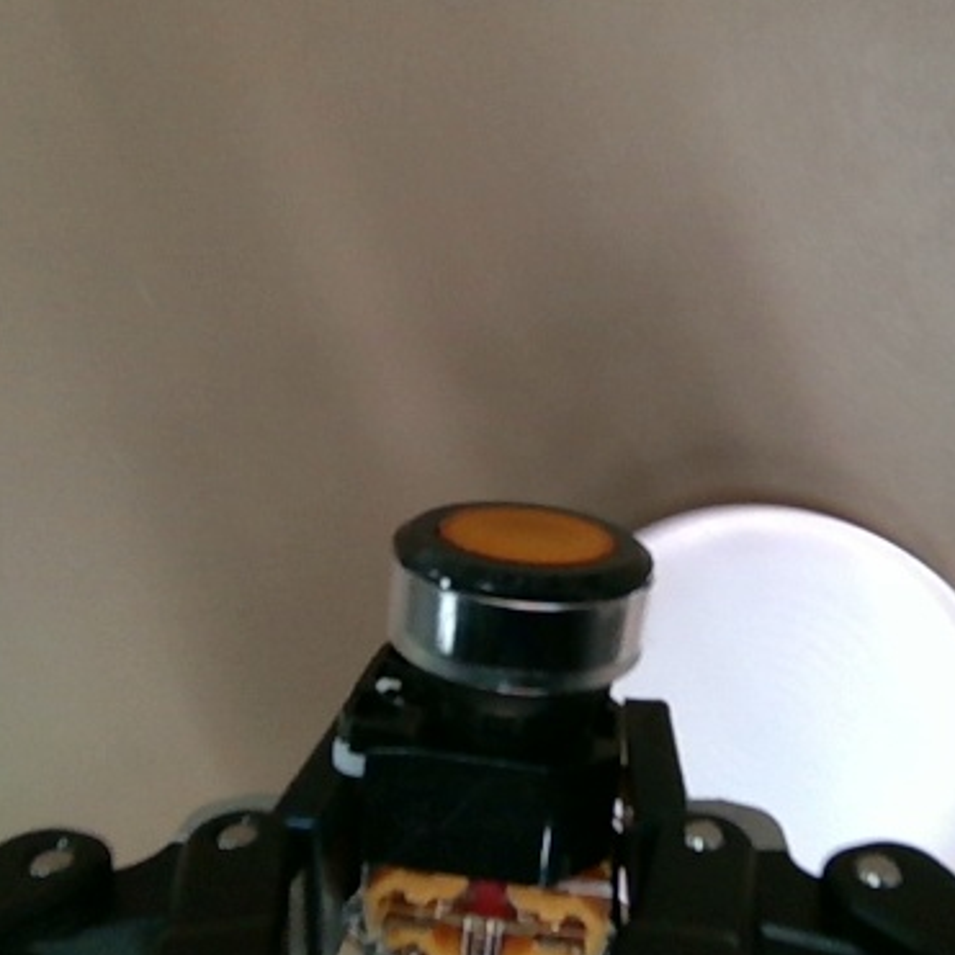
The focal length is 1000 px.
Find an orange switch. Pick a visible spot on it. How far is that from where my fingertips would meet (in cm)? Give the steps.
Where the fingertips would meet: pixel (509, 760), depth ≈ 16.4 cm
Orange switch: pixel (513, 665), depth ≈ 12.4 cm
Forward = object depth - fingertip depth = 12.4 - 16.4 = -4.0 cm
Right of the fingertips ≈ 0.3 cm
Down from the fingertips ≈ -2.7 cm
Total distance = sqrt(forward^2 + right^2 + down^2) = sqrt((-4.0)^2 + 0.3^2 + (-2.7)^2) = 4.8 cm
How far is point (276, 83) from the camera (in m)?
0.402
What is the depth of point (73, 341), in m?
0.434
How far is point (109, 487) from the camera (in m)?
0.439
